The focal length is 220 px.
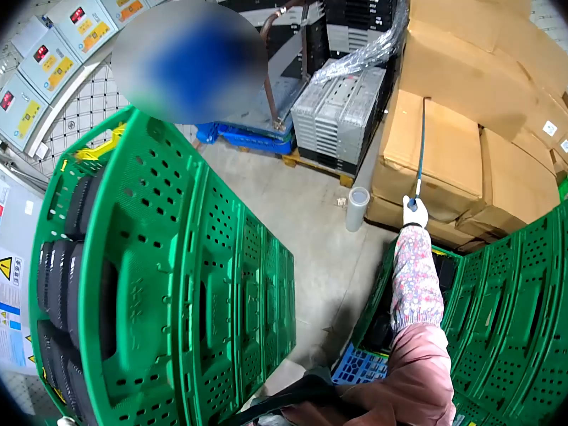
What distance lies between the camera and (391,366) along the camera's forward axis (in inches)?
9.48

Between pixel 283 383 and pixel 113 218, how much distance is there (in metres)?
1.360

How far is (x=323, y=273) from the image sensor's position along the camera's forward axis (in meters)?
1.384

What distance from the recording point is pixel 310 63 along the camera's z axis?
112.2 cm

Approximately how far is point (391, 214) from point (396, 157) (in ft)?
1.148

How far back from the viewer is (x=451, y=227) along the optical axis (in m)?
0.887

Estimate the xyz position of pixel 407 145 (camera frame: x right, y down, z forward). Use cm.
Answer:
(45.4, -24.7, 68.2)

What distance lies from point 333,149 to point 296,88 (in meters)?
0.473

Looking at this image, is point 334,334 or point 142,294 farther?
point 334,334

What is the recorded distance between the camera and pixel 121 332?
18.5 cm

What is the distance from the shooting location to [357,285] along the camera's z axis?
1.330 meters

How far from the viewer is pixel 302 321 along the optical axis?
1.265 meters

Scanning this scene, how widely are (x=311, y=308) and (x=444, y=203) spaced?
984 millimetres

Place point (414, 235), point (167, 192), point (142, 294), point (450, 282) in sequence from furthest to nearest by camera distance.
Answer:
1. point (450, 282)
2. point (414, 235)
3. point (167, 192)
4. point (142, 294)

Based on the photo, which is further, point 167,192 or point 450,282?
point 450,282

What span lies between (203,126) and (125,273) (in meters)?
2.089

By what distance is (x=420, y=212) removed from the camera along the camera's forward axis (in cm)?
53.5

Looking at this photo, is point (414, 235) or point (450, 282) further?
point (450, 282)

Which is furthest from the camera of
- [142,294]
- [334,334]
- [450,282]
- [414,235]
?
[334,334]

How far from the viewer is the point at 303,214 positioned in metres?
1.580

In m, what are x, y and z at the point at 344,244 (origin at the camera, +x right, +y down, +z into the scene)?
(0.413, 0.215, 1.450)

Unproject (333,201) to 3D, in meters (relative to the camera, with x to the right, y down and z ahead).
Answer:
(0.360, -0.079, 1.553)

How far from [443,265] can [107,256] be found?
1.319 m
